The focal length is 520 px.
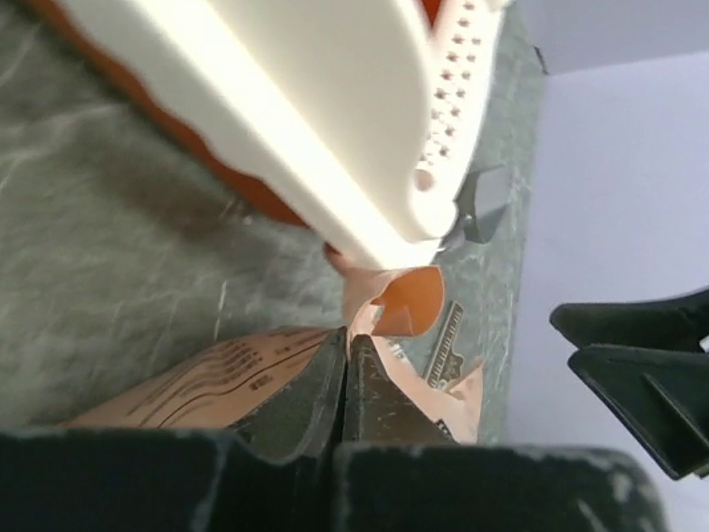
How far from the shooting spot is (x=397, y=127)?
0.664 feet

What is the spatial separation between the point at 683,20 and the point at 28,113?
848 millimetres

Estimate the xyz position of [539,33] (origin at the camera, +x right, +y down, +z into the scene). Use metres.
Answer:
(0.297, -0.372, 0.830)

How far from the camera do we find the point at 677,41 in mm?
778

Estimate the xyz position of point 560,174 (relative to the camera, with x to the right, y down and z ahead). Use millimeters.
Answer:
(347, -153, 865)

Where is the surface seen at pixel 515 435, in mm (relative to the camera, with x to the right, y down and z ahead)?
(256, 269, 809)

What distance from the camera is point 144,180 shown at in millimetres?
275

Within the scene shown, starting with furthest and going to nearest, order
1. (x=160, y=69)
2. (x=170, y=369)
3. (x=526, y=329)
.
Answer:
(x=526, y=329), (x=170, y=369), (x=160, y=69)

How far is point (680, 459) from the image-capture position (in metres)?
0.250

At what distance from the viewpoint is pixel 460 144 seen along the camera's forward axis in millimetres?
335

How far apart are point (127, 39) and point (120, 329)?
0.509 feet

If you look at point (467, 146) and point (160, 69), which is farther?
point (467, 146)

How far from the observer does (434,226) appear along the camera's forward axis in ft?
0.882

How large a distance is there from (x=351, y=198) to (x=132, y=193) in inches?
4.63

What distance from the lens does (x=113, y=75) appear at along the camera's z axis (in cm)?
25.4

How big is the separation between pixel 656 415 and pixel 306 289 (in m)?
0.237

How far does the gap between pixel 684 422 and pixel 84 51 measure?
13.31 inches

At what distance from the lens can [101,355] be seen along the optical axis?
0.258 metres

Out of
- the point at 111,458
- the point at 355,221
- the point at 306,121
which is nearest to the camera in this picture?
the point at 111,458

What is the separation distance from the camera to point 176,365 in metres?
0.292

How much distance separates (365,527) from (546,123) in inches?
38.11

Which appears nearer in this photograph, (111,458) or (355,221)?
(111,458)

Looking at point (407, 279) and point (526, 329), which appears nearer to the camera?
point (407, 279)
